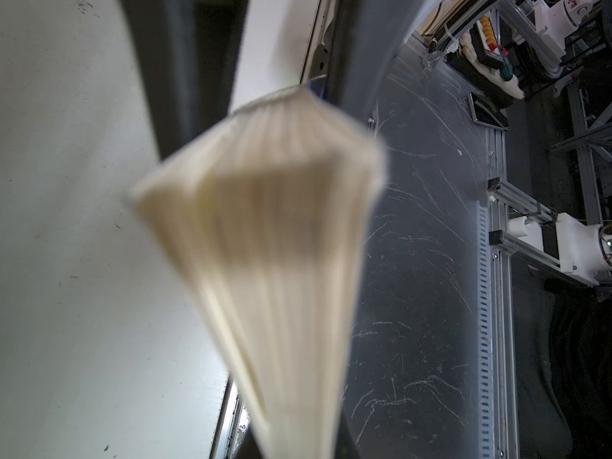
Taking 0.66 m as the threshold, is pixel <215, 442> beyond it from the camera?
no
At what distance from the camera does pixel <123, 243> appear? Answer in metres.
around 0.275 m
how much further is pixel <412, 330> than pixel <238, 425> from the cam
Answer in metres.
around 0.139 m
I'd like to know which is nearer the camera: pixel <166, 324> or pixel <385, 299>.
pixel <166, 324>
In the actual world, pixel <385, 299> is how far from pixel <123, 243>? Answer in metres.
around 0.372 m
is pixel <140, 292> closer than 0.6 m to the camera
yes
